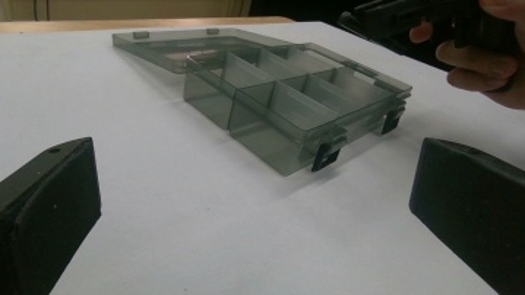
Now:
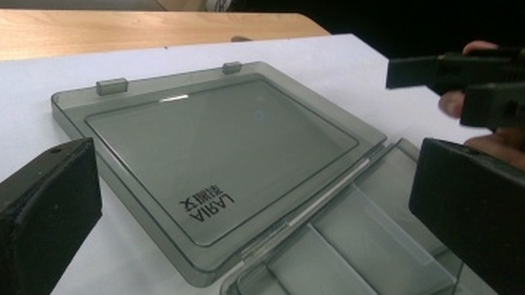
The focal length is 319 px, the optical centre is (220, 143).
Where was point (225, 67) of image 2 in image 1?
[207, 30]
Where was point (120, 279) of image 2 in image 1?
[147, 86]
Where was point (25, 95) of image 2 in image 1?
[99, 40]
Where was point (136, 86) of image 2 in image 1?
[154, 35]
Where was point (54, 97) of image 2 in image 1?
[114, 35]
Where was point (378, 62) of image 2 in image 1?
[337, 33]
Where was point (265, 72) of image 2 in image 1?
[235, 32]
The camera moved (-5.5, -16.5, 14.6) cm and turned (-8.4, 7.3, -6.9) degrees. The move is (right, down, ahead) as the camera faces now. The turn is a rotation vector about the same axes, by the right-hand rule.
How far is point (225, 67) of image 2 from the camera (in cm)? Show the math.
Match in image 1: (207, 30)
Lens distortion: small
Without the rotation = (207, 30) rotated by (8.4, -7.3, 6.9) degrees = (181, -31)
Parallax in y = -31 - 67 = -98 px
Pixels from centre = -31 - 143 = -174 px
Depth = (focal length · move down - pixels from centre · move ahead) / parallax = (319 · (-16.5) - (-174) · 14.6) / (-98) = (-5263.5 - (-2540.4)) / (-98) = -2723.1 / (-98) = 27.8 cm
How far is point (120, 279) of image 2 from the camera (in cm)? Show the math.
Match in image 1: (147, 86)
Lens distortion: small
Without the rotation = (147, 86) rotated by (8.4, -7.3, 6.9) degrees = (110, 21)
Parallax in y = 21 - 279 = -258 px
Pixels from centre = 21 - 143 = -122 px
Depth = (focal length · move down - pixels from centre · move ahead) / parallax = (319 · (-16.5) - (-122) · 14.6) / (-258) = (-5263.5 - (-1781.2)) / (-258) = -3482.3 / (-258) = 13.5 cm
